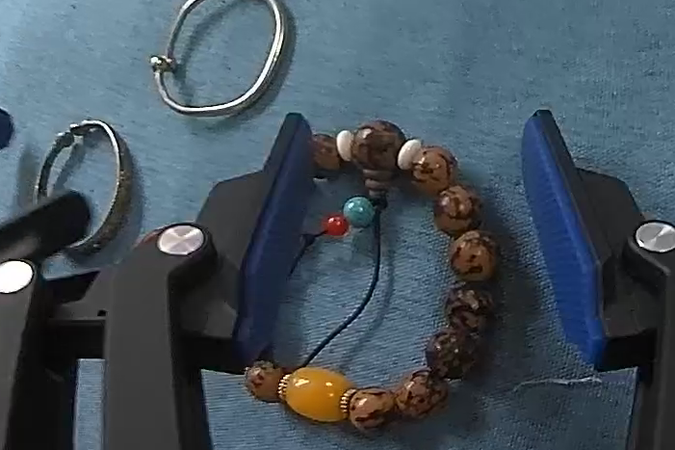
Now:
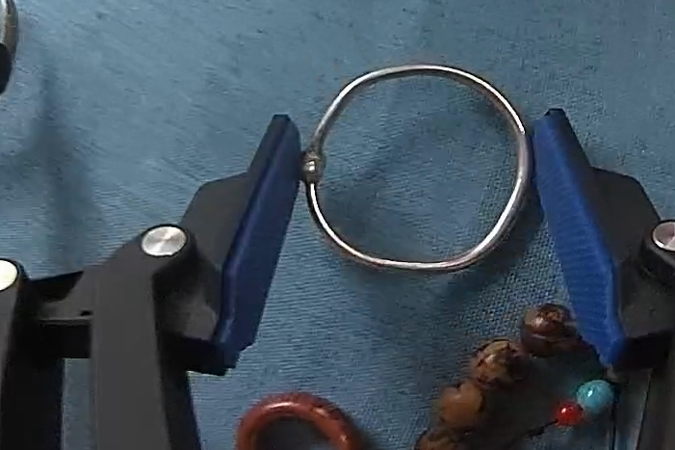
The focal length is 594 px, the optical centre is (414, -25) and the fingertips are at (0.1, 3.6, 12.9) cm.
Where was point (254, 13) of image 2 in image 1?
out of view
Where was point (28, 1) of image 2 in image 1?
[27, 9]
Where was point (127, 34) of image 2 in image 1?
[89, 12]
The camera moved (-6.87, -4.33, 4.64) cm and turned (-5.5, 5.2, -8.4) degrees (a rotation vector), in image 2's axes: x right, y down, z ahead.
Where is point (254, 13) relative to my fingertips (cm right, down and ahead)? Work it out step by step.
Same point in image 1: out of view, so can't triangulate
Depth ≈ 15.2 cm
Right of the camera = (x - centre x) × depth / focal length = (254 - 414) × 15.2 / 594 = -4.1 cm
Down from the camera = (y - centre y) × depth / focal length = (13 - (-25)) × 15.2 / 594 = 1.0 cm
From the fingertips = (right, down, depth) - fingertips = (-4.1, 1.0, 15.2) - (0.1, 3.6, 12.9) = (-4.2, -2.6, 2.3) cm
Between the fingers? no
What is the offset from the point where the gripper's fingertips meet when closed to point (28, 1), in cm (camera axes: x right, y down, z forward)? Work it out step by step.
Same point in image 1: (27, 9)
Lens distortion: too large to triangulate
Depth ≈ 17.2 cm
Right of the camera ≈ -13.2 cm
Down from the camera ≈ 0.9 cm
From the fingertips = (right, down, depth) - fingertips = (-13.2, 0.9, 17.2) - (0.1, 3.6, 12.9) = (-13.3, -2.7, 4.3) cm
Between the fingers? no
